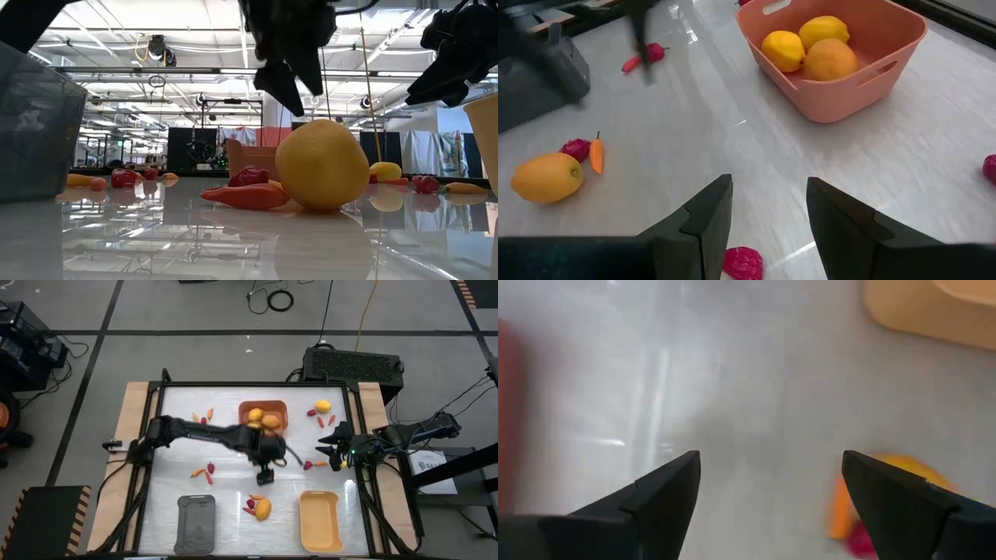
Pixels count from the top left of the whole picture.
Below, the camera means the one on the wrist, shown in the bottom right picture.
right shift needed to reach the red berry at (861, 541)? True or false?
True.
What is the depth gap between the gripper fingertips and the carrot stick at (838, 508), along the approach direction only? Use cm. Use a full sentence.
The remaining forward travel before the fingers are even with the carrot stick at (838, 508) is 8.1 cm.
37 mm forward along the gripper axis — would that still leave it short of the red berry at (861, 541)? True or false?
True.
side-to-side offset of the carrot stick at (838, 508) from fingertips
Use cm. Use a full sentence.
The side-to-side move that centers the gripper on the carrot stick at (838, 508) is 6.6 cm to the right.
